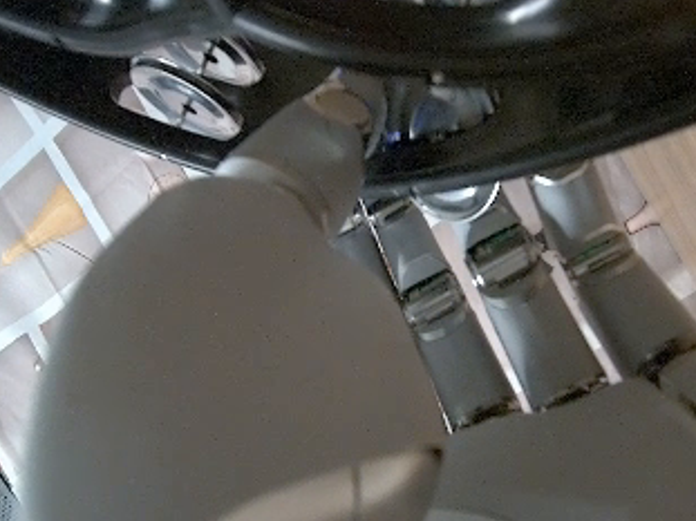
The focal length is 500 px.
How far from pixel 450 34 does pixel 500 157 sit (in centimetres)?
3.0

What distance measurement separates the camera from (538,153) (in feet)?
0.29

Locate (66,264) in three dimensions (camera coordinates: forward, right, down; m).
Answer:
(0.661, -0.344, 0.008)

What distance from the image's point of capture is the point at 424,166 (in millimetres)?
106

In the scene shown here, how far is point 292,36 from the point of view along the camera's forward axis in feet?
0.26

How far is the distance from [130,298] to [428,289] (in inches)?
3.20

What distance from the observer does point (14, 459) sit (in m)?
0.72

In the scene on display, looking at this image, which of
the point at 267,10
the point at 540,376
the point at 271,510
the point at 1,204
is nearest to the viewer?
the point at 271,510

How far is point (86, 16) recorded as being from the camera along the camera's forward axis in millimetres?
96

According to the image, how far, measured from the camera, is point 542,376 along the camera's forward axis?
0.11m

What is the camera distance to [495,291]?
11.7 cm

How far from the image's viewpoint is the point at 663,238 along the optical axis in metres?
0.46

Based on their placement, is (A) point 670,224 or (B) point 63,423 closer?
(B) point 63,423

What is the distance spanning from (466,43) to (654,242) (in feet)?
1.59

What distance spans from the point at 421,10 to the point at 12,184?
738 mm

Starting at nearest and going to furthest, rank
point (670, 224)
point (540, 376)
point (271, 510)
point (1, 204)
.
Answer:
point (271, 510)
point (540, 376)
point (670, 224)
point (1, 204)

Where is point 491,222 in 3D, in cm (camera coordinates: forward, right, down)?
(12.3, 3.6, -0.9)

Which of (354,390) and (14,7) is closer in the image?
(354,390)

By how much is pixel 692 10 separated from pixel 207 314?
0.220ft

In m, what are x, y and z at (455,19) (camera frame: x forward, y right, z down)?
(0.071, 0.016, -0.031)

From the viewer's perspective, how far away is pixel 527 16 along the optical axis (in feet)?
0.22
